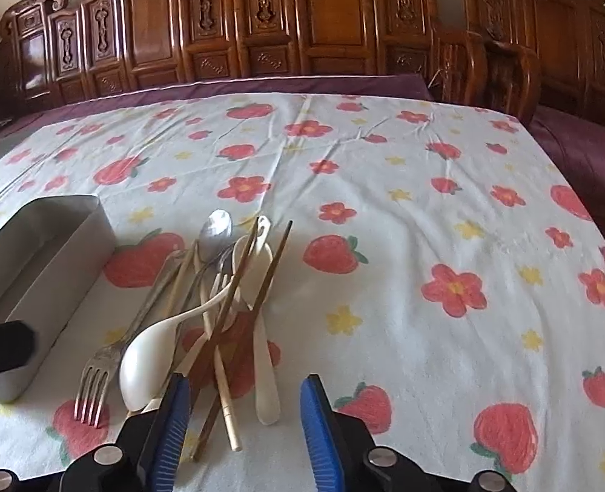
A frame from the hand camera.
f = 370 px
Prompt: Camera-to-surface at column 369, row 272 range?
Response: 29.9cm

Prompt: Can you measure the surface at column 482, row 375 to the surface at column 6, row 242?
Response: 44.9cm

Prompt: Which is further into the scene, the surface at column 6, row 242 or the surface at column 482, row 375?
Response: the surface at column 6, row 242

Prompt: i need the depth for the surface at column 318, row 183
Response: 40.9cm

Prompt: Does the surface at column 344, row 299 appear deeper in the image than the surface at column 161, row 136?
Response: no

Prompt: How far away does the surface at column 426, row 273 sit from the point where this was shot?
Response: 29.6cm

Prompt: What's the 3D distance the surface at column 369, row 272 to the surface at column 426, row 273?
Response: 4.8cm

